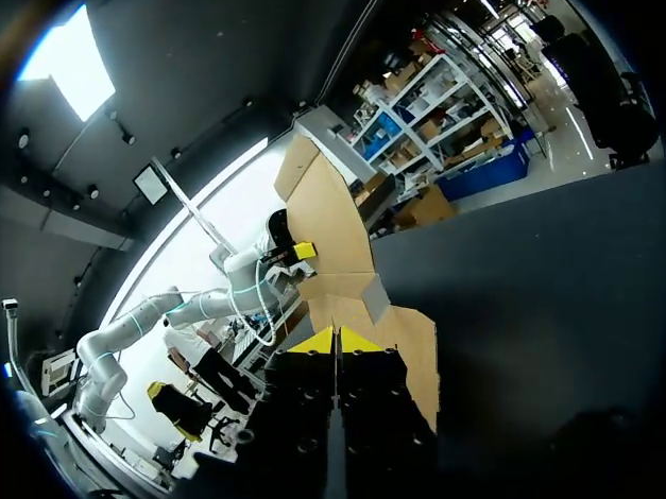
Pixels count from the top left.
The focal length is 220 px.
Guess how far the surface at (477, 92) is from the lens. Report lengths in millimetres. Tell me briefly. The camera is separated from the surface at (477, 92) by 1432 millimetres.
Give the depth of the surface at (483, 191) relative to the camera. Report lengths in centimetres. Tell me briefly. The surface at (483, 191) sits 192.6 centimetres from the camera.
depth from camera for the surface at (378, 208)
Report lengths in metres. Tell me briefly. The camera sees the surface at (378, 208) at a depth of 2.405 metres.
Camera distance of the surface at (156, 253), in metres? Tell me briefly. The depth of the surface at (156, 253) is 2.821 metres.
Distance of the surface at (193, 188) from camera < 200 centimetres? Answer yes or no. No
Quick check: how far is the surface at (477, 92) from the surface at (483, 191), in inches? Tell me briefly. The distance separating the surface at (477, 92) and the surface at (483, 191) is roughly 41.8 inches.
